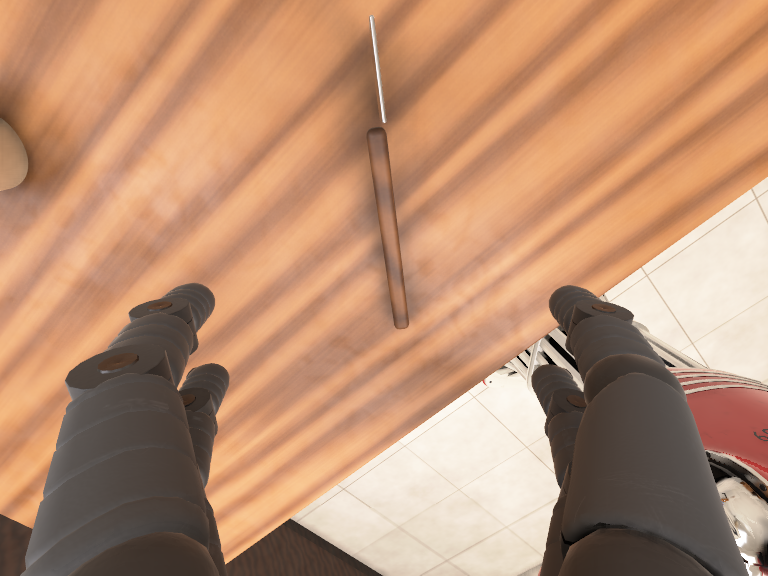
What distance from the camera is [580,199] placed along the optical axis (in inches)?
11.39

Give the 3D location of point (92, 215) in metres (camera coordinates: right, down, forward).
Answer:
(-0.263, -0.065, 0.288)

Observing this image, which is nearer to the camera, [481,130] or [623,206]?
[481,130]

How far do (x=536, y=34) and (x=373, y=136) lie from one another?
151 millimetres

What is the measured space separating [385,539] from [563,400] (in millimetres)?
2056

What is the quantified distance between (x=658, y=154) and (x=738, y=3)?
0.108 metres

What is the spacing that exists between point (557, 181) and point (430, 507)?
1.803 m

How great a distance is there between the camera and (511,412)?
55.21 inches

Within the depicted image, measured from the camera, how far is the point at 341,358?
1.139 ft

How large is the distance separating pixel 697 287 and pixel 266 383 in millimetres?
1556

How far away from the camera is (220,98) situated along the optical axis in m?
0.256

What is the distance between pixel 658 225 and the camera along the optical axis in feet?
0.982

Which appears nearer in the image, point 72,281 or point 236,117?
point 236,117

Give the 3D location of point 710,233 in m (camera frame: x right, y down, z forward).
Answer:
(1.146, -0.191, 1.122)

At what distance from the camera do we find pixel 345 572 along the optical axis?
165.5 cm

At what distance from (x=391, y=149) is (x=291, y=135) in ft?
0.276

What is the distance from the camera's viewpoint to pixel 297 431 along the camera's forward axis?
1.260ft

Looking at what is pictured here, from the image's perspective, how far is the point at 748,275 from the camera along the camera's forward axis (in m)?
1.182

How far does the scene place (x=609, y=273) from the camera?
1.037 ft

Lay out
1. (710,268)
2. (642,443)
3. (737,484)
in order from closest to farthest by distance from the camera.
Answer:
(642,443)
(737,484)
(710,268)

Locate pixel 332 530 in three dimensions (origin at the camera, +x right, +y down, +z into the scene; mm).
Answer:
(-270, 1270, 1673)

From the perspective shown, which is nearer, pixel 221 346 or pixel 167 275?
pixel 167 275

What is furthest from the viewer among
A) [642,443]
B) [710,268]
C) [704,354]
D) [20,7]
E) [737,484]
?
[704,354]
